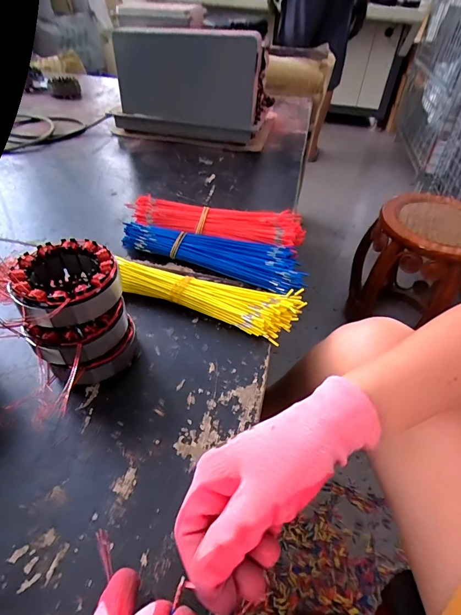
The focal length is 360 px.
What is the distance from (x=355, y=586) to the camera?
0.702 m

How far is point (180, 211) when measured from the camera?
546 mm

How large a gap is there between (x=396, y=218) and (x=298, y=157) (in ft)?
1.139

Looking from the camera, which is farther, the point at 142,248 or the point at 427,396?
the point at 142,248

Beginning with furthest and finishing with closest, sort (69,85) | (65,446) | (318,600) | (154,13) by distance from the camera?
(69,85)
(154,13)
(318,600)
(65,446)

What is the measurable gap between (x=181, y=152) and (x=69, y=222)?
0.321m

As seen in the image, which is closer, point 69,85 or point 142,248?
point 142,248

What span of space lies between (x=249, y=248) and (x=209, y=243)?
55mm

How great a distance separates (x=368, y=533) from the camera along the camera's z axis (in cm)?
76.4

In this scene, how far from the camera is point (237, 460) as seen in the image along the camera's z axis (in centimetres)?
21.6

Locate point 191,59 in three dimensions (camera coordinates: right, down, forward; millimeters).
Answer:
(-79, -503, 737)

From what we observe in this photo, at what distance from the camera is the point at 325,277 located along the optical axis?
4.334 feet

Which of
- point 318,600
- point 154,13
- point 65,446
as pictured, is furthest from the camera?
point 154,13

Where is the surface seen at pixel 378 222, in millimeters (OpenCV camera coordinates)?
(415, -239, 1022)

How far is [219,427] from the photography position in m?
0.328

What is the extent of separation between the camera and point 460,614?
31.6 centimetres

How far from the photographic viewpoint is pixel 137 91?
79.6cm

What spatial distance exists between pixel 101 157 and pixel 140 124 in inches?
5.75

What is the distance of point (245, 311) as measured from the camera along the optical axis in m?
0.407

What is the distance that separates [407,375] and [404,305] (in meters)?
1.191

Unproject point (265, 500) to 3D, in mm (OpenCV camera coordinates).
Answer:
(19, 105, 198)

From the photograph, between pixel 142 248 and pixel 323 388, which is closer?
pixel 323 388
